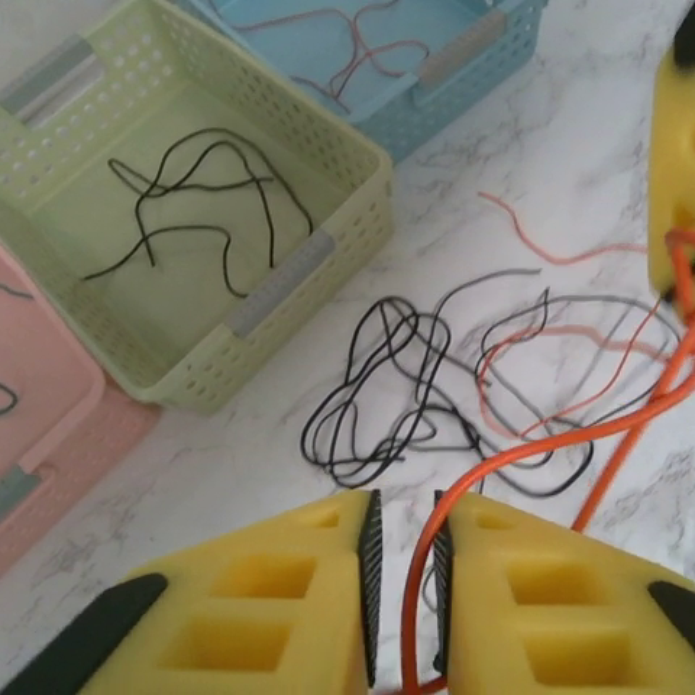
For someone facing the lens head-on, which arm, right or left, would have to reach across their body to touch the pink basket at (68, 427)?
Left.
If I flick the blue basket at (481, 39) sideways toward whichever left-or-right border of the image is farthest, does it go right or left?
Left.
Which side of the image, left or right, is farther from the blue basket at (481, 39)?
Left.
